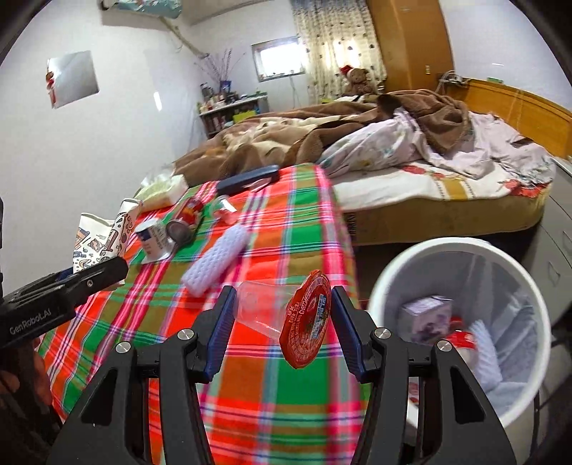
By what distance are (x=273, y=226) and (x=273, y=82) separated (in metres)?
2.621

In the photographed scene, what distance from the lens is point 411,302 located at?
9.22 inches

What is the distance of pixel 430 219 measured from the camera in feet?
1.799

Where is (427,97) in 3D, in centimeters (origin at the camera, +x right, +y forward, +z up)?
(67.5, 68.5, 64.0)

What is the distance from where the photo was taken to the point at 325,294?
10.6cm

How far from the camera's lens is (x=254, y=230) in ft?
1.113

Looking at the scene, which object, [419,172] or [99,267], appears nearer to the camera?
[99,267]

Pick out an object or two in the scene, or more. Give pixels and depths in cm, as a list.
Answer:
- white bin [461, 250]: 21.4 cm

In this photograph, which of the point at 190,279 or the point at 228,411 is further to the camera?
the point at 190,279

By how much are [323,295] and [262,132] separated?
985 mm

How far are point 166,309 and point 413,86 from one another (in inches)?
87.19

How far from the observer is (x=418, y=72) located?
1225 mm

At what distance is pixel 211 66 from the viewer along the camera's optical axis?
202.5 centimetres

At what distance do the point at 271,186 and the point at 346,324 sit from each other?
398 millimetres

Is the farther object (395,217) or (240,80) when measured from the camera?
(240,80)

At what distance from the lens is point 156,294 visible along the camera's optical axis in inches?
10.60

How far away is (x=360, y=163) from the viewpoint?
25.24 inches

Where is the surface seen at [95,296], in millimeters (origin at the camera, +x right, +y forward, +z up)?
(-337, 287, -108)
